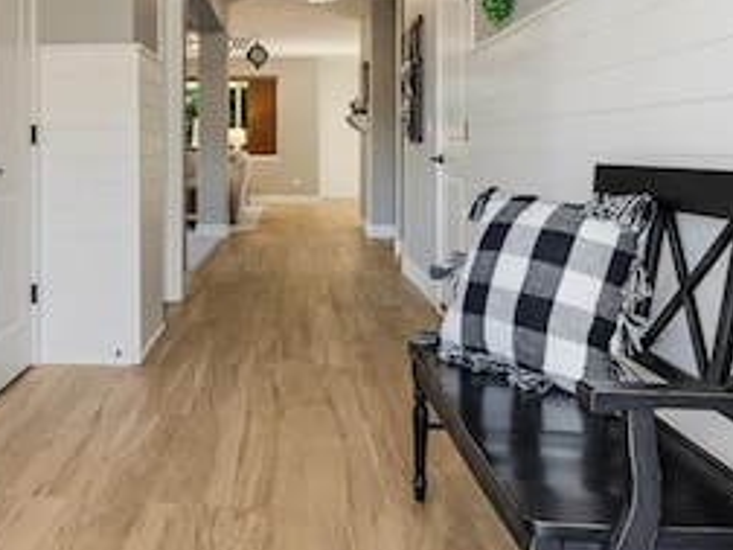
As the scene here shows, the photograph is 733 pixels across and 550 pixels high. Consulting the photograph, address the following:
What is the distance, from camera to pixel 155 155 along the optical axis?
421 cm

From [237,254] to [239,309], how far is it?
2640 millimetres

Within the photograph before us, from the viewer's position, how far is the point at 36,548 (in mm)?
2014

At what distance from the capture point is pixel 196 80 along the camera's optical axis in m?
8.34

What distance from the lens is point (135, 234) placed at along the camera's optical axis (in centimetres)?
371

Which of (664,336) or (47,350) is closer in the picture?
(664,336)

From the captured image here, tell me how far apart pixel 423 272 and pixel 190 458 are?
3436mm

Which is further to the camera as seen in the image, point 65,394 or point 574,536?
point 65,394

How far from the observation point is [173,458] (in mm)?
2669

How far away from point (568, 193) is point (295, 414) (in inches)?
48.1

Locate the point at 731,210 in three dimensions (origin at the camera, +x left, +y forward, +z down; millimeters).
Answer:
(-656, 1747, -134)

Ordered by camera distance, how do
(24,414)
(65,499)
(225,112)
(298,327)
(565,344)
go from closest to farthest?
(565,344) < (65,499) < (24,414) < (298,327) < (225,112)

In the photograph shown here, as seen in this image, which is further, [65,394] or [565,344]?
[65,394]

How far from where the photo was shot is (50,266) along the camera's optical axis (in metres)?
3.66

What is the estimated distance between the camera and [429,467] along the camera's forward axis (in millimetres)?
2738

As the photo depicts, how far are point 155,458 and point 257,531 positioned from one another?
1.93 feet

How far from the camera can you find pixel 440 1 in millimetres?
5052

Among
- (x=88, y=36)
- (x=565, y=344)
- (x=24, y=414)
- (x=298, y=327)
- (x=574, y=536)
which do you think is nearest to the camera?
(x=574, y=536)

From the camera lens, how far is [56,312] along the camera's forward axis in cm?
369

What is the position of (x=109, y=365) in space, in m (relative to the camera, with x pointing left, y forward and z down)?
(1.16, 3.73, 0.40)

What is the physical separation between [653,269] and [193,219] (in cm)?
755

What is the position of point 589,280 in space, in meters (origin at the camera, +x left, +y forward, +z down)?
(-0.45, 1.94, 0.00)

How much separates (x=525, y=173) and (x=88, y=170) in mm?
1849
